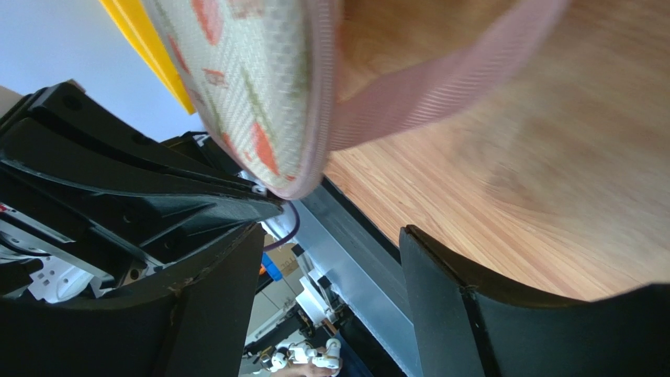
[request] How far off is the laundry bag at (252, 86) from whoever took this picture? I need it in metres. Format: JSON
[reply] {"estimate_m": 0.107}
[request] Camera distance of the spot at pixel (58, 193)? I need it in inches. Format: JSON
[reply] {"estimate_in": 5.9}
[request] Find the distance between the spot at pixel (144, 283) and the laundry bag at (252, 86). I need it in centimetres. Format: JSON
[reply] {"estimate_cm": 6.5}
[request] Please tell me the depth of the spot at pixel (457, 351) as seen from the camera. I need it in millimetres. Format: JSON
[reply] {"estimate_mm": 77}
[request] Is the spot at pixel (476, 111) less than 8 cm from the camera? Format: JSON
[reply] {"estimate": false}
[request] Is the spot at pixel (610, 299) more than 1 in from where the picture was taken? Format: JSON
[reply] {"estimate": true}
